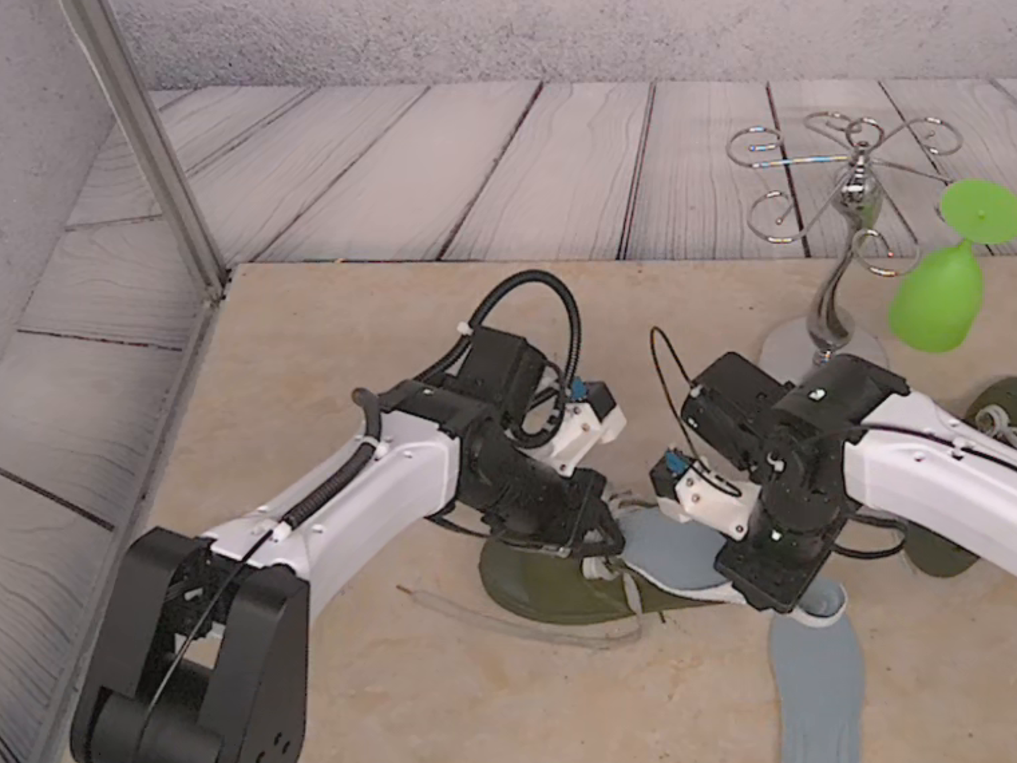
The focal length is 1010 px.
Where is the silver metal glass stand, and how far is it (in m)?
(865, 158), 0.901 m
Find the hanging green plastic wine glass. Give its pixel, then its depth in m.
(933, 300), 0.968 m
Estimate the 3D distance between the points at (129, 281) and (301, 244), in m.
0.220
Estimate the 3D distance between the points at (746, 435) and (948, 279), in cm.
37.3
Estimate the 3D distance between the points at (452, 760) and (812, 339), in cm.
54.1
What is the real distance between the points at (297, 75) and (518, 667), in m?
0.652
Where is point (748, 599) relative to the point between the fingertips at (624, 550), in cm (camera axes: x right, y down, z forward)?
10.1, 2.8, -5.4
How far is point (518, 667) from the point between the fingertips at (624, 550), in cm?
15.5
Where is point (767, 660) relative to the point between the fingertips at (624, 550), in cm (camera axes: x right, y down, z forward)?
13.0, 11.0, 4.9
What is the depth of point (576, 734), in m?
0.877
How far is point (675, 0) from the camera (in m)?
1.012
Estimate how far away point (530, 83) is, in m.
1.081
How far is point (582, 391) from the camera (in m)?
0.849
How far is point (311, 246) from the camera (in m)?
1.254
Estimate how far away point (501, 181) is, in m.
1.177
